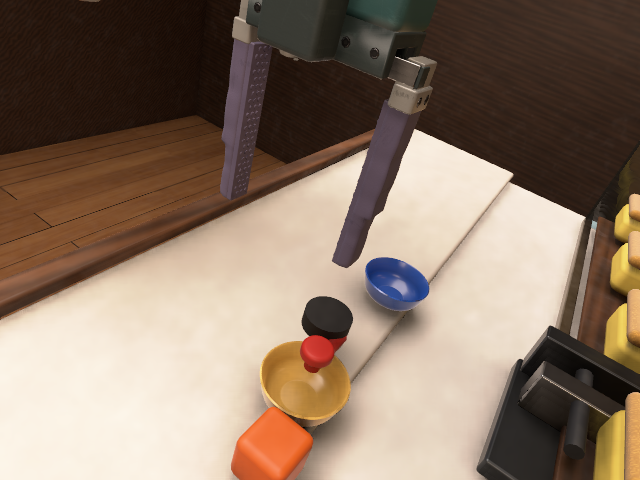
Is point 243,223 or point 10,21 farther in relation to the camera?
point 10,21

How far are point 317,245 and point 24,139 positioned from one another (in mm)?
2291

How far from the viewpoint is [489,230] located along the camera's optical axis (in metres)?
0.90

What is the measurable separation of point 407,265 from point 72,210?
1.90 metres

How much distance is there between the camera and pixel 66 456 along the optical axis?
0.36 meters

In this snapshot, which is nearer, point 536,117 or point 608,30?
point 608,30

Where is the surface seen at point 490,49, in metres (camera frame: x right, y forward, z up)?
(0.795, 2.077, 0.888)

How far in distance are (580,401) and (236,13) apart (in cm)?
287.9

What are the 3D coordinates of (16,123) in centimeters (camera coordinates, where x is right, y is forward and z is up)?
(-152.2, 223.4, 58.4)

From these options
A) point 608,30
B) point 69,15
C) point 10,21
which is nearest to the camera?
point 608,30

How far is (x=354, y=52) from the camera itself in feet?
0.66

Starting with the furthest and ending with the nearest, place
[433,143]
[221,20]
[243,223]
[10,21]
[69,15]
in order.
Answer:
[221,20]
[69,15]
[10,21]
[433,143]
[243,223]

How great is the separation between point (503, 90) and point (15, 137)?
2.43 metres

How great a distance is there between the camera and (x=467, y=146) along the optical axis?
2297 millimetres

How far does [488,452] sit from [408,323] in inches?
7.75

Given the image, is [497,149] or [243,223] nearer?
[243,223]

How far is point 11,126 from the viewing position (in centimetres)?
222.1

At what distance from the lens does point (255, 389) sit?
450 millimetres

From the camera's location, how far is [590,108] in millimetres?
1953

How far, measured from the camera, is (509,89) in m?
2.10

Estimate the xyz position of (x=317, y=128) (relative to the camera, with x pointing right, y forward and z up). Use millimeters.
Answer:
(-15, 2741, 686)

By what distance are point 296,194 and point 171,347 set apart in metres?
0.40

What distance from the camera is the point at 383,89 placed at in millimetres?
2424
